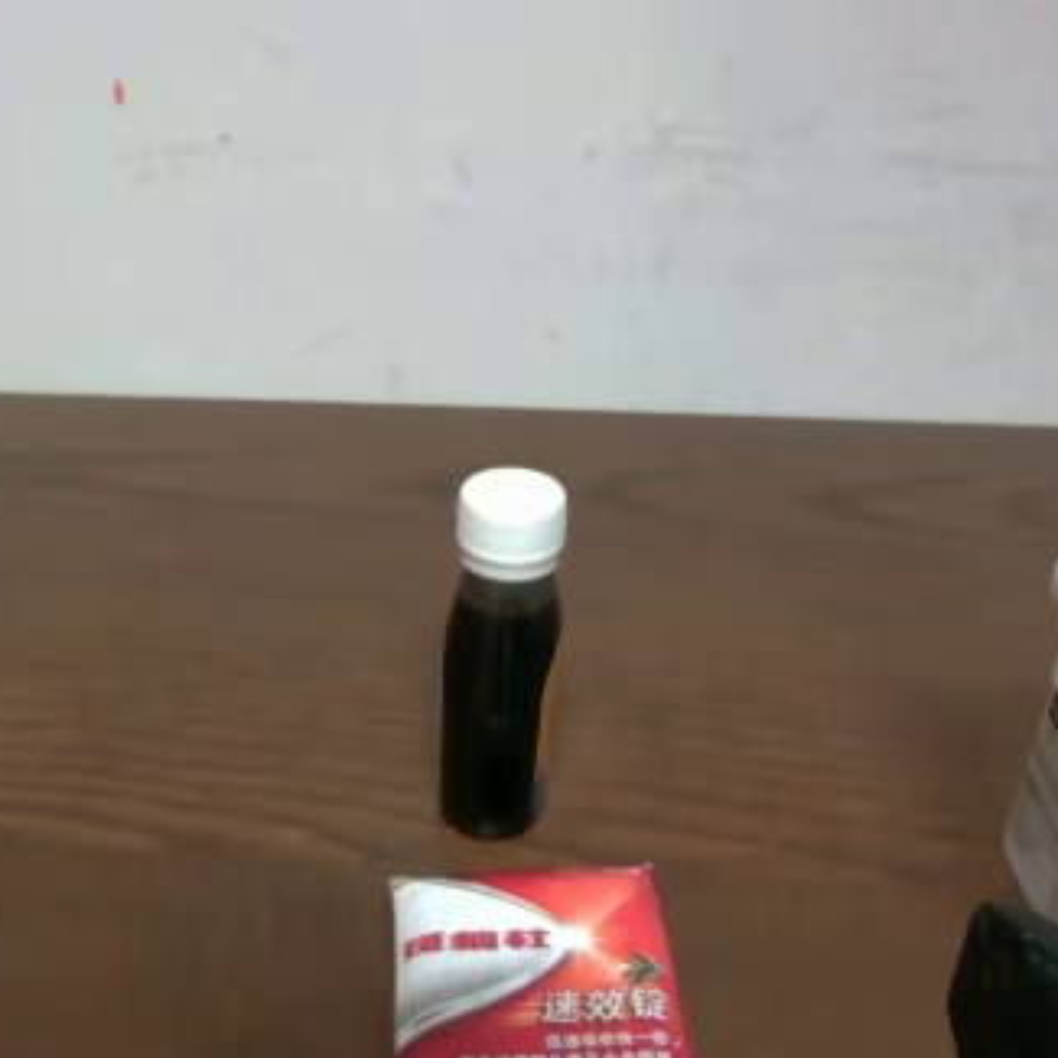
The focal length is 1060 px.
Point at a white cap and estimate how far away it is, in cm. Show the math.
Position in the image: (509, 502)
Edges: (511, 470), (511, 581)
Apparent size = 581 - 470 = 111 px
True size ≈ 3.1 cm
Distance from the camera = focal length * true size / apparent size = 1060 * 3.1 / 111 = 29.6 cm
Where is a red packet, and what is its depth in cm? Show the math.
Position in the image: (545, 1053)
Edges: (397, 1022), (683, 1018)
Apparent size = sqrt((683 - 397)^2 + (1022 - 1018)^2) = 286 px
True size ≈ 6.5 cm
Distance from the camera = focal length * true size / apparent size = 1060 * 6.5 / 286 = 24.1 cm
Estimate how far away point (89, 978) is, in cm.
29.1
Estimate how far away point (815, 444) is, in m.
0.577
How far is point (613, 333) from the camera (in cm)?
58.3
